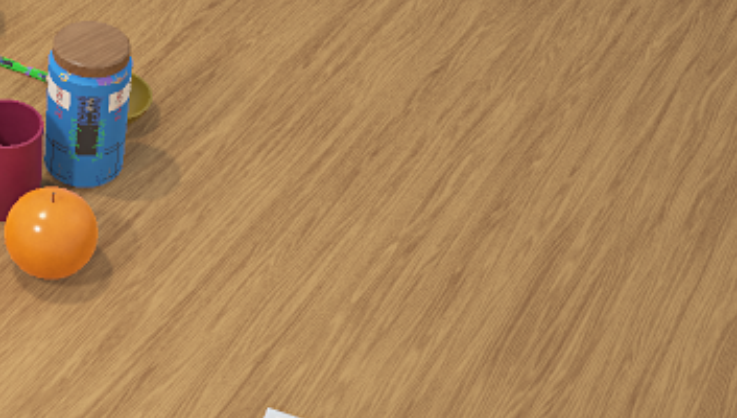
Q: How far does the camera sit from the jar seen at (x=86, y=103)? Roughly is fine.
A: approx. 1165mm
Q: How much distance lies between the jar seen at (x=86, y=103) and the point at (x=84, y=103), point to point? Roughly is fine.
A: approx. 2mm
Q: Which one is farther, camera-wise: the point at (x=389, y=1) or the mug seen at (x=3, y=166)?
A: the point at (x=389, y=1)
